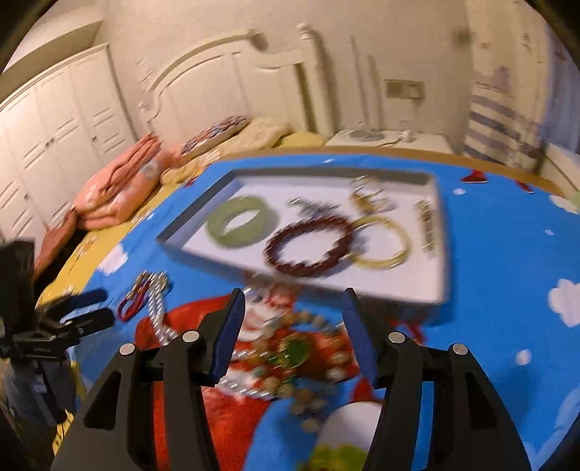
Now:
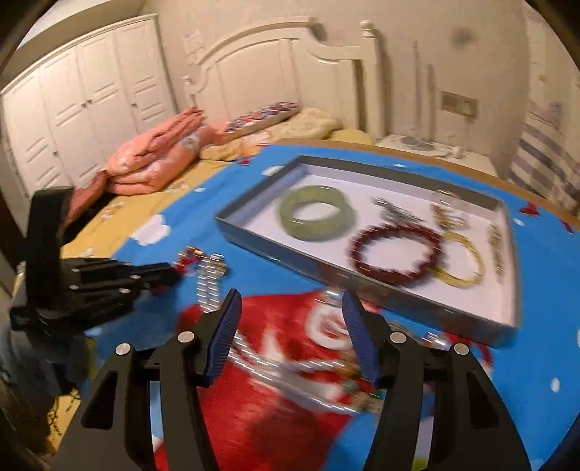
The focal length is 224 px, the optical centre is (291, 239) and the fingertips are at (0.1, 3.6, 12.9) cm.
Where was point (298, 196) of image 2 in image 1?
[226, 209]
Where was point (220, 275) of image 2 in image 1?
[164, 290]
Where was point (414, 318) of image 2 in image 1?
[331, 306]
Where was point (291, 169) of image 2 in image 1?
[226, 184]
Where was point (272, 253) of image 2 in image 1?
[203, 264]
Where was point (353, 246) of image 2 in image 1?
[268, 247]
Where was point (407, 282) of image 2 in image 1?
[317, 272]
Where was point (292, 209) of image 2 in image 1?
[221, 222]
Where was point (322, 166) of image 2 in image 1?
[253, 176]
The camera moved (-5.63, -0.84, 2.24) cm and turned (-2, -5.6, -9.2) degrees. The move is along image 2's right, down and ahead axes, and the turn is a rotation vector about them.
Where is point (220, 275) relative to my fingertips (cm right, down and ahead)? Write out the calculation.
Match in image 1: (164, 290)
Lens distortion: too large to triangulate
Depth by eye ≈ 20.5 cm
Right of the camera ≈ -6.8 cm
Down from the camera ≈ 3.5 cm
Offset = (right, down, depth) − fingertips = (-6.8, 3.5, 20.5) − (0.1, 3.6, 12.9) = (-6.9, -0.1, 7.6) cm
Would closing now pinch that exact spot? no
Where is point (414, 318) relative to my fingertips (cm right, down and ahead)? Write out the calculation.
Match in image 1: (331, 306)
Lens distortion: too large to triangulate
Depth by eye ≈ 13.8 cm
Right of the camera ≈ 8.9 cm
Down from the camera ≈ 5.7 cm
Offset = (right, down, depth) − fingertips = (8.9, 5.7, 13.8) − (0.1, 3.6, 12.9) = (8.8, 2.1, 0.9) cm
Would closing now pinch that exact spot? no
